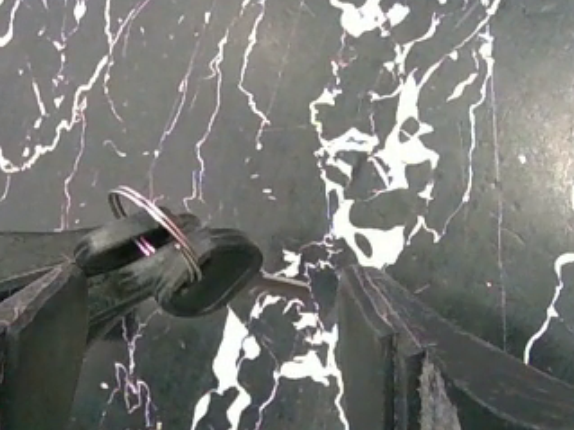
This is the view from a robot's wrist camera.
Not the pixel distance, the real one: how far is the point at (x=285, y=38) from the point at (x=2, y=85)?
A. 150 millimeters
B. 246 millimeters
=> A
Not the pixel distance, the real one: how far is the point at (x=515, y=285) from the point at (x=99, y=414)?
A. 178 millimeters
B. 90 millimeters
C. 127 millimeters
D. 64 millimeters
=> A
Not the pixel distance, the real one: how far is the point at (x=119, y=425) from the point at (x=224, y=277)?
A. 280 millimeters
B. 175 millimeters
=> B
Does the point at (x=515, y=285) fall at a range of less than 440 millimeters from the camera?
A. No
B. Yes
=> B
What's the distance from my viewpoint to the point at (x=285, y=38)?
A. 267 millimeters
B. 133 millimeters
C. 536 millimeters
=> A
